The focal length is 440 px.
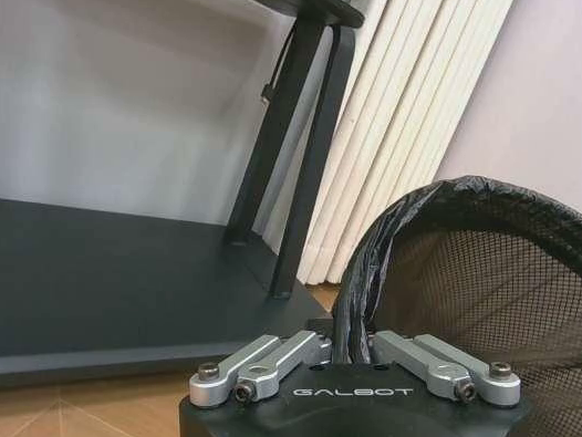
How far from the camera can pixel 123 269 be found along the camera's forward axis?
0.724 m

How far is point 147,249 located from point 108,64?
34.4 cm

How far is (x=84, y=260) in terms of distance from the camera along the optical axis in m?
0.708

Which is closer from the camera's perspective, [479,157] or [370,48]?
[370,48]

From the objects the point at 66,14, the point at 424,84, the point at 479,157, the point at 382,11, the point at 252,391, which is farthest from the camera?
the point at 479,157

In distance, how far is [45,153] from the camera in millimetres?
832

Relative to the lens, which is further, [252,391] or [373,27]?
[373,27]

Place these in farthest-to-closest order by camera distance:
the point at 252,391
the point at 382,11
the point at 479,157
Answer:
the point at 479,157 > the point at 382,11 > the point at 252,391

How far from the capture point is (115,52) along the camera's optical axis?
2.655ft

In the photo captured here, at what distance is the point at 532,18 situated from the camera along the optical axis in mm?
976

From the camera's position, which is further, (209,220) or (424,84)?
(209,220)

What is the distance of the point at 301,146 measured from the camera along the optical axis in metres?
0.971

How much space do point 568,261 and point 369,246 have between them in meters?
0.135

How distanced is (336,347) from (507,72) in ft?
3.429

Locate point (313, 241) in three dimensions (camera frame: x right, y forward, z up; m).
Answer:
(0.053, 1.011, -0.054)

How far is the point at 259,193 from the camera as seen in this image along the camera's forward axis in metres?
0.935

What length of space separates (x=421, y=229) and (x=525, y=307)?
82 mm

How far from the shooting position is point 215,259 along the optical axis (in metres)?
0.869

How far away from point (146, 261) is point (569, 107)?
904mm

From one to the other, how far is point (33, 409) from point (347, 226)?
2.368 feet

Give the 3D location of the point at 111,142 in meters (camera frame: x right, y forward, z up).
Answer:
(-0.351, 0.874, 0.149)

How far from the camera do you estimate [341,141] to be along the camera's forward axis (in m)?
0.936

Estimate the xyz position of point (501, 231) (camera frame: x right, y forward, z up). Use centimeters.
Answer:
(13.0, 26.1, -0.8)
